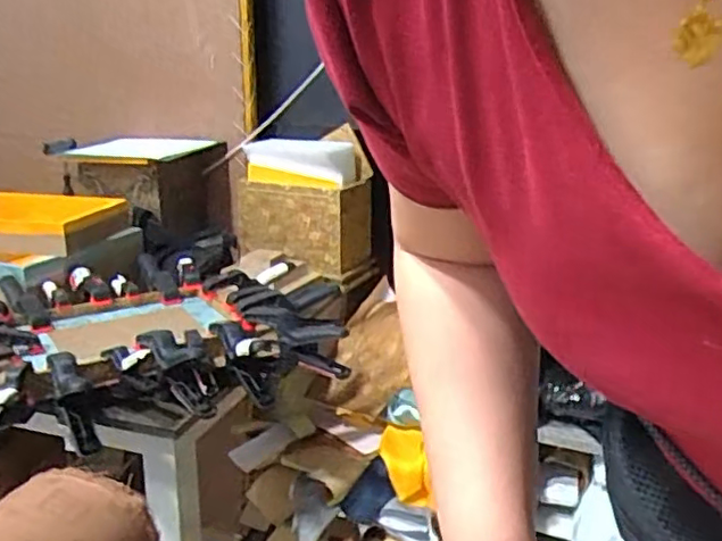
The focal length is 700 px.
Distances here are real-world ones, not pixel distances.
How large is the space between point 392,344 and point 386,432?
17.4 cm

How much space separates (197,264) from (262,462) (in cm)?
37.3

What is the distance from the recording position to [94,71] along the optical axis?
136.8cm

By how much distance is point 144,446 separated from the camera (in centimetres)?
87.7

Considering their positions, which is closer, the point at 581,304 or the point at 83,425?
the point at 581,304

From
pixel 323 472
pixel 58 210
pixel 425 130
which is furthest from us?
pixel 58 210

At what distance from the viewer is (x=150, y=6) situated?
4.359ft

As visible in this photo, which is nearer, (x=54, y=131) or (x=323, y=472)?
(x=323, y=472)

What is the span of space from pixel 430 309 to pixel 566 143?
277mm

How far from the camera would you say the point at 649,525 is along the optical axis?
382 mm

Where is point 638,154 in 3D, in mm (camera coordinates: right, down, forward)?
(92, -39, 232)

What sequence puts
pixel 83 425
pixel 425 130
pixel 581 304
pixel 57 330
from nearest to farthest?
1. pixel 581 304
2. pixel 425 130
3. pixel 83 425
4. pixel 57 330

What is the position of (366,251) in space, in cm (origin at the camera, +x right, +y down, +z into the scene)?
(1.2, -3.9, 143.9)

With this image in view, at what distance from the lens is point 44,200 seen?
141.8 cm

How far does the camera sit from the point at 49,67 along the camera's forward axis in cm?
137.3

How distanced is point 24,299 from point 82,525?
2.008 feet

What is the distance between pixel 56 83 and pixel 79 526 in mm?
1111

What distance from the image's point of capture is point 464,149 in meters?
0.273

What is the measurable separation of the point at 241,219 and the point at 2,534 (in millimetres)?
951

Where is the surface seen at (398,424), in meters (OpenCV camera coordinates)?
(0.065, 0.265, 1.202)

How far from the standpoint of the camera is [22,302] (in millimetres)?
1026

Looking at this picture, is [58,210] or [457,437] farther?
[58,210]

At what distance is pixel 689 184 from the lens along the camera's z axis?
0.751ft
